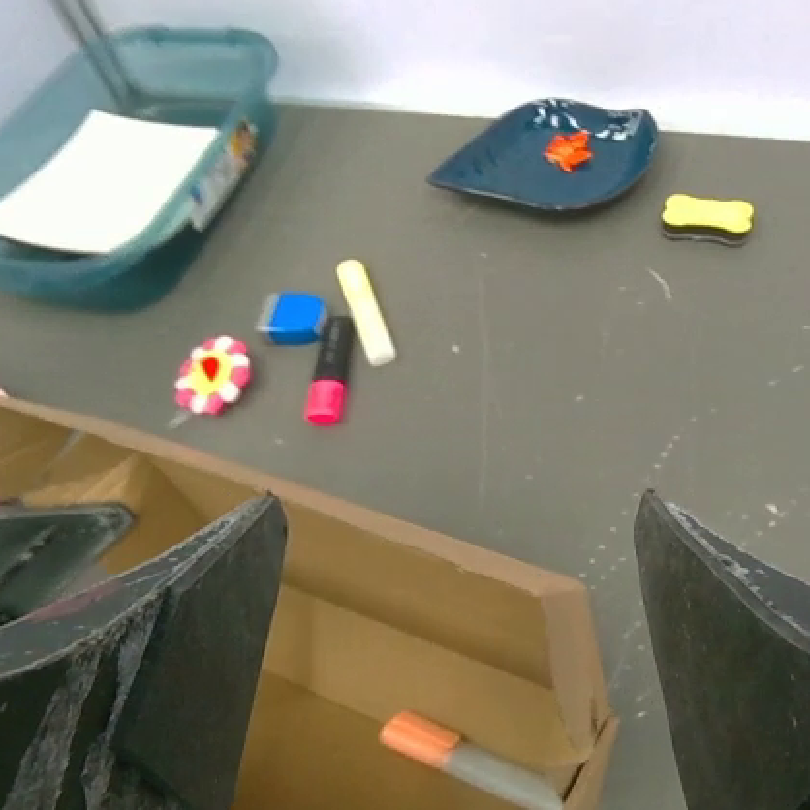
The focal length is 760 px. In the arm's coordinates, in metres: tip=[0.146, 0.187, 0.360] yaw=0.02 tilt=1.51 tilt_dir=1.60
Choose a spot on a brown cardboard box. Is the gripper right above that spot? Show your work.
Brown cardboard box: pixel (398, 617)
Spot straight below the gripper: (554, 807)
Gap right in the picture: about -0.082 m
Gap up in the picture: about 0.096 m
Picture right, in the arm's axes = (cos(yaw), sin(yaw)) = (cos(0.02), sin(0.02)) = (1.000, 0.020)
Picture up, in the arm's axes = (-sin(yaw), cos(yaw)) = (-0.020, 1.000)
Move = gap right * picture right + gap up * picture up = -0.082 * (1.000, 0.020) + 0.096 * (-0.020, 1.000) = (-0.084, 0.094) m
Target = tip + move = (0.146, 0.187) + (-0.084, 0.094) = (0.062, 0.281) m
Distance to move = sqrt((-0.084)^2 + 0.094^2) = 0.126 m
Lined up (within 0.02 m)? 0.126 >= 0.02, so no
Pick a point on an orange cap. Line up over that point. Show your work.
Orange cap: pixel (407, 733)
Spot straight below the gripper: (554, 807)
Gap right in the picture: about -0.081 m
Gap up in the picture: about 0.039 m
Picture right, in the arm's axes = (cos(yaw), sin(yaw)) = (cos(0.02), sin(0.02)) = (1.000, 0.020)
Picture up, in the arm's axes = (-sin(yaw), cos(yaw)) = (-0.020, 1.000)
Move = gap right * picture right + gap up * picture up = -0.081 * (1.000, 0.020) + 0.039 * (-0.020, 1.000) = (-0.082, 0.037) m
Target = tip + move = (0.146, 0.187) + (-0.082, 0.037) = (0.064, 0.224) m
Distance to move = sqrt((-0.082)^2 + 0.037^2) = 0.090 m
Lined up before moving (within 0.02 m)? 0.090 >= 0.02, so no
